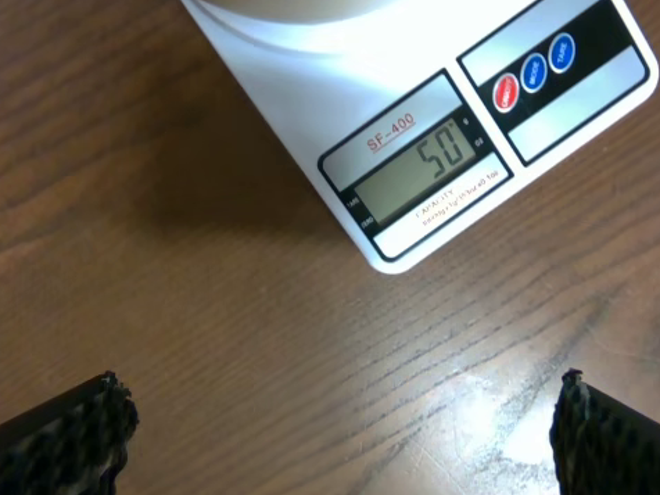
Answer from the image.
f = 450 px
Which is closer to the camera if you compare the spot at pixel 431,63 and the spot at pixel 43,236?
spot at pixel 431,63

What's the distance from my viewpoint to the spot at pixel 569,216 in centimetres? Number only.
20.8

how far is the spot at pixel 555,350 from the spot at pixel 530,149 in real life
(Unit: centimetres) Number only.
9.6

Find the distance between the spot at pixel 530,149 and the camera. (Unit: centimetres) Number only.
19.2

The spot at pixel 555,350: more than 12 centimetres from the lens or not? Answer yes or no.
yes

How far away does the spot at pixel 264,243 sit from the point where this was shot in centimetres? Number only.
21.6

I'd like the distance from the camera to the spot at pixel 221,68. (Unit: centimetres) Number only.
21.5

